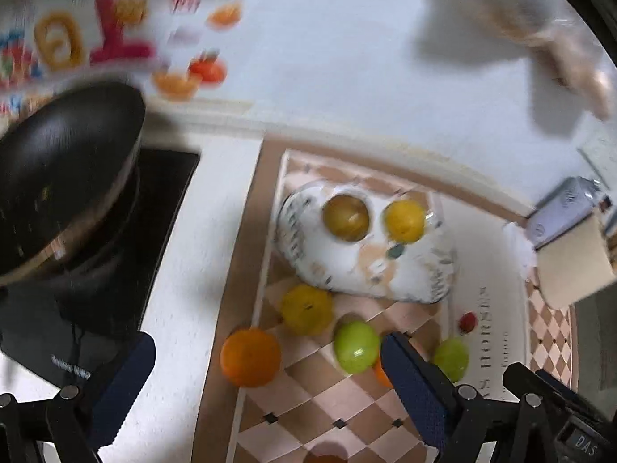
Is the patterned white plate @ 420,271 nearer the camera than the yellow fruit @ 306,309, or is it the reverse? I'd say the yellow fruit.
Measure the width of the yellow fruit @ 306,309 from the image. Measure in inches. Something like 2.4 in.
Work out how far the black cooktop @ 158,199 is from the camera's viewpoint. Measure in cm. It's about 36.8 cm away.
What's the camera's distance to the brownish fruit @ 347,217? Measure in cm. I'd say 32.0 cm.
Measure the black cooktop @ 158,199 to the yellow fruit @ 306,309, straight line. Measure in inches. roughly 10.1 in
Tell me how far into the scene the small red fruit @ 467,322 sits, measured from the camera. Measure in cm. 31.5 cm, roughly.
